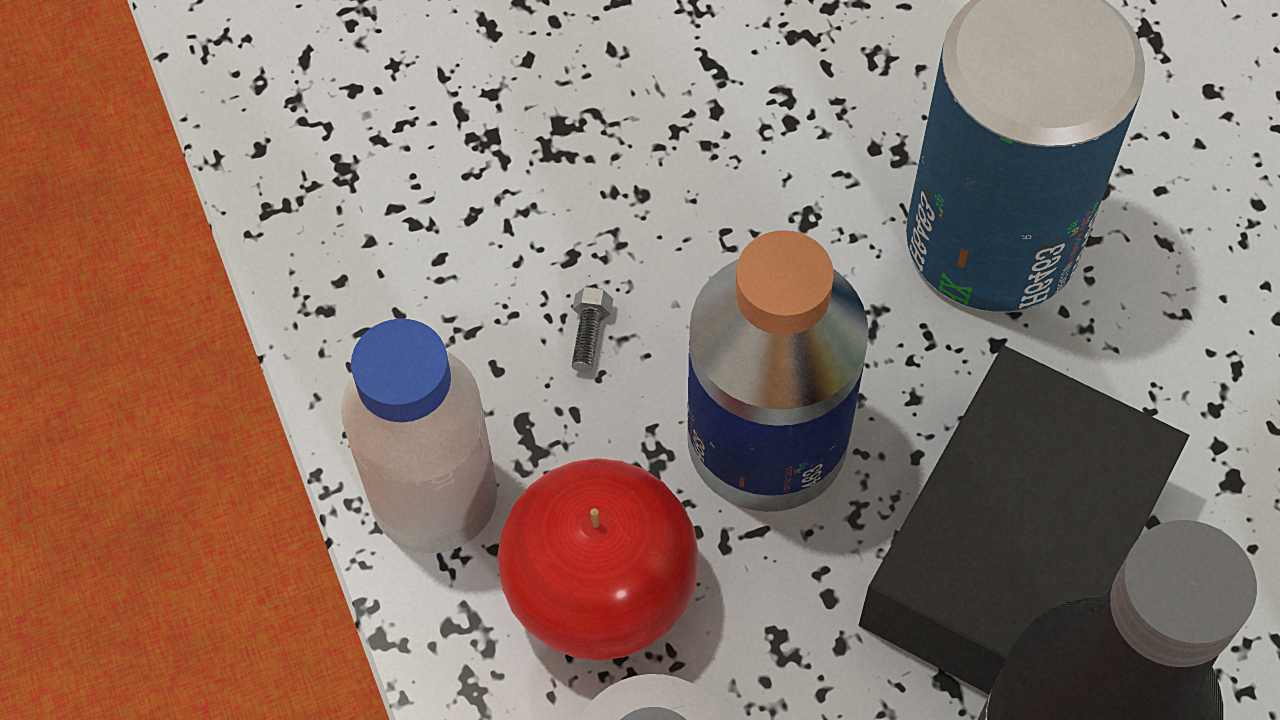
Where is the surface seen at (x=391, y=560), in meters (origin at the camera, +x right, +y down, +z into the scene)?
(-0.088, 0.071, 0.717)

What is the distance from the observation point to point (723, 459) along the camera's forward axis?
0.70 m

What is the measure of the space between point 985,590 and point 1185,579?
7.99 inches

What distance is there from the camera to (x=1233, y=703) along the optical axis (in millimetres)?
690

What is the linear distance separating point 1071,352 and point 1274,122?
134 millimetres

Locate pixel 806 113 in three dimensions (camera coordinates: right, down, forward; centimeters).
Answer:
(6.5, -9.7, 79.9)

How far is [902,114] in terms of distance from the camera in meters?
0.80

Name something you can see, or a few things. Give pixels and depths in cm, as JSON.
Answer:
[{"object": "bolt", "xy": [589, 324], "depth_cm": 74.8}, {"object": "box", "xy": [1018, 517], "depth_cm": 67.8}]

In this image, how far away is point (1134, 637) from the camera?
1.547 ft

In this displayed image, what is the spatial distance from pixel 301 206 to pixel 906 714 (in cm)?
29.9

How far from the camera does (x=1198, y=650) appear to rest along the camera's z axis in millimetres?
463

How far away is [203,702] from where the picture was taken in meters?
1.50

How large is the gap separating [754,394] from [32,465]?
1.08 m

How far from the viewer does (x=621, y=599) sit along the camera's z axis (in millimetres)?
653

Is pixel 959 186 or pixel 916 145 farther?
pixel 916 145

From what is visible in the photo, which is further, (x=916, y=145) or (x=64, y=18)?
(x=64, y=18)

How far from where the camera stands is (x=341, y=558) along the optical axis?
717 millimetres

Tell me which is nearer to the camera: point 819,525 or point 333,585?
point 819,525
